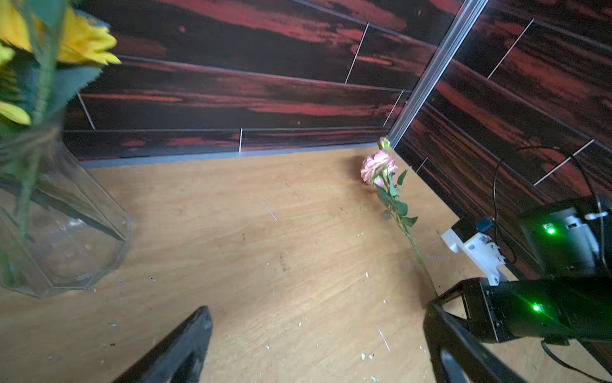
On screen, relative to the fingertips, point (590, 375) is lower.
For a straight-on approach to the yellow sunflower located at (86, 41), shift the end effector 6.2 in left and 4.3 in up.
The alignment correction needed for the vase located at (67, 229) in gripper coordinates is 8.8 in left and 1.1 in down.
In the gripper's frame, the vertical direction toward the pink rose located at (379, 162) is down.
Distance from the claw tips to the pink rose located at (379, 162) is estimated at 16.3 in.
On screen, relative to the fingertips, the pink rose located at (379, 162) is higher.
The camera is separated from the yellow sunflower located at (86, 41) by 5.8 in.
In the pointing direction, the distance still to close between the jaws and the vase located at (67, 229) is 3.9 in.
